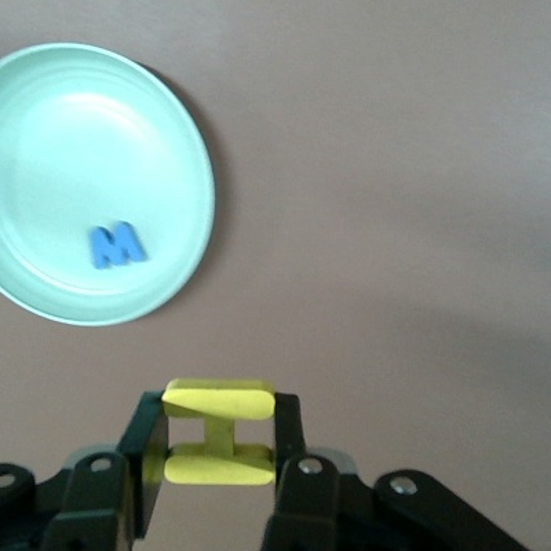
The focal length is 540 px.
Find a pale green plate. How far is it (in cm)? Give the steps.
Position in the image: (72, 143)
Edges: (77, 44), (77, 324)
Size in pixels = 324 - 44 = 280 px
Actual size ≈ 19.7 cm
Depth = focal length · actual size / size in pixels = 540 · 19.7 / 280 = 38.0 cm
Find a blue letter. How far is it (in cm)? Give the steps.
Position in the image: (117, 247)
Edges: (91, 249), (139, 240)
Size in pixels = √((139 - 91)² + (249 - 240)²) = 49 px
Actual size ≈ 3.7 cm
Depth = focal length · actual size / size in pixels = 540 · 3.7 / 49 = 40.8 cm
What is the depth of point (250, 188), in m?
0.382
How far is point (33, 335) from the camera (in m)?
0.434
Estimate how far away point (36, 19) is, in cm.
37.4
